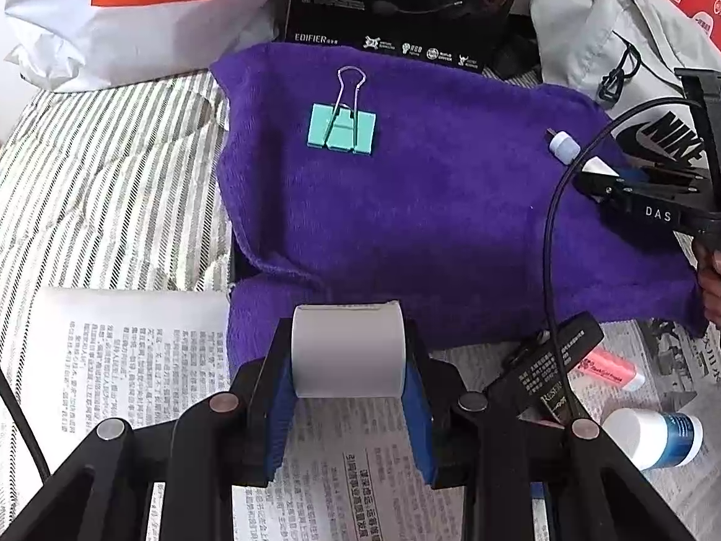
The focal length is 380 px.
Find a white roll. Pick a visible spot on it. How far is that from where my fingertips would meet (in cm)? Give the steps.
Where the fingertips would meet: at (345, 332), depth ~ 13.1 cm
White roll: at (347, 352), depth ~ 10.1 cm
Ahead = object depth - fingertip depth = 10.1 - 13.1 = -3.0 cm
Right of the fingertips ~ 0.1 cm
Down from the fingertips ~ -0.2 cm
Total distance = sqrt(ahead**2 + right**2 + down**2) = sqrt((-3.0)**2 + 0.1**2 + (-0.2)**2) = 3.0 cm
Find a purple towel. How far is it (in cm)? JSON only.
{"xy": [436, 220], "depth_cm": 22.2}
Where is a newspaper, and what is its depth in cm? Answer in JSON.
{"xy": [347, 525], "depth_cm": 12.0}
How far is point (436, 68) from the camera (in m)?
0.280
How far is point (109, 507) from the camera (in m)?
0.042
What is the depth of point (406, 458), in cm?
14.3
